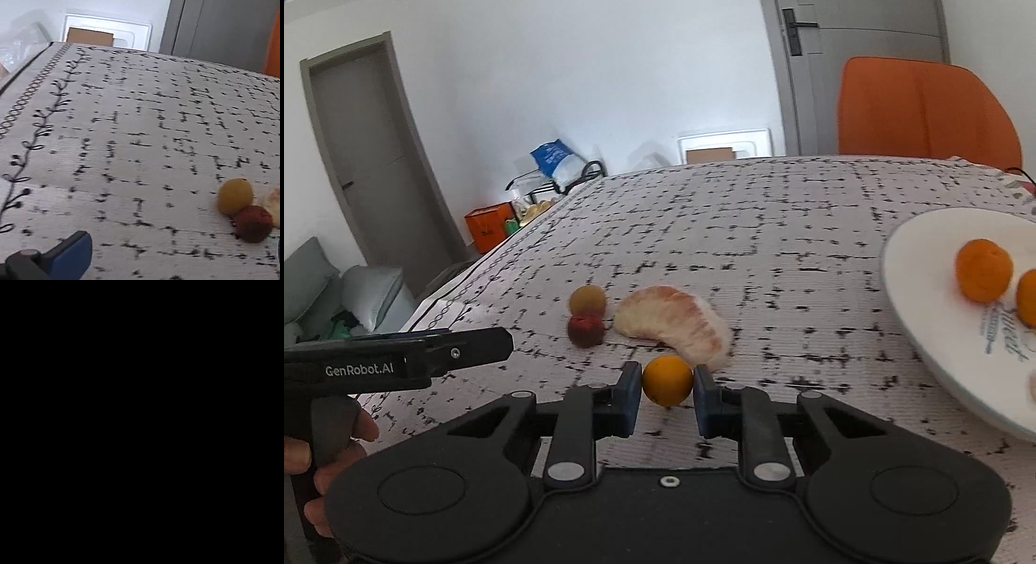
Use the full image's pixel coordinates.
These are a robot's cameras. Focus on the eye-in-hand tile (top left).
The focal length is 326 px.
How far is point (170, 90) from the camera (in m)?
0.386
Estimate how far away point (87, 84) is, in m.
0.353
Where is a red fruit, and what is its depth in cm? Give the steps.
Position in the image: (254, 222)
Edges: (238, 238), (267, 212)
Size in the image = sqrt((267 - 238)^2 + (238 - 212)^2) = 39 px
Real size ≈ 2.6 cm
Distance = focal length * real size / size in the image = 326 * 2.6 / 39 = 21.7 cm
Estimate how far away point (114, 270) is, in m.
0.164
